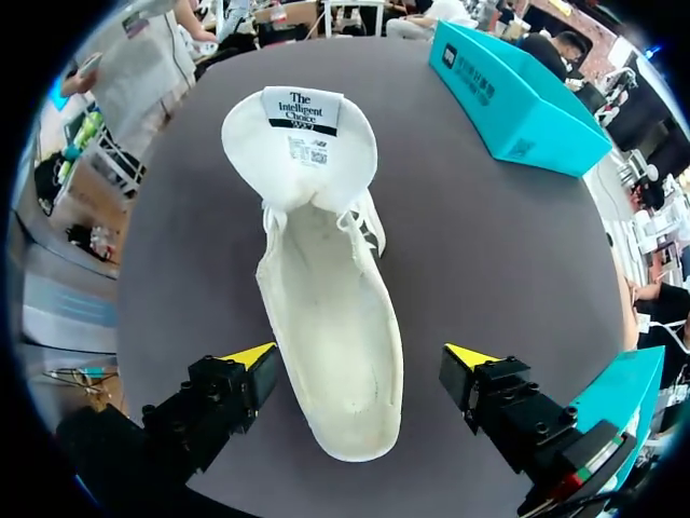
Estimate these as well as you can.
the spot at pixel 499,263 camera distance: 24.1 centimetres
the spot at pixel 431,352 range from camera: 21.2 centimetres
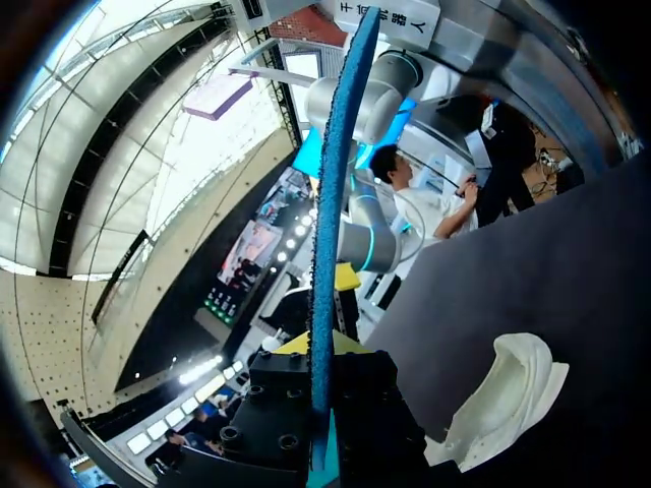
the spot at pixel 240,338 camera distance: 661.5 centimetres
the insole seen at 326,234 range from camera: 6.1 centimetres
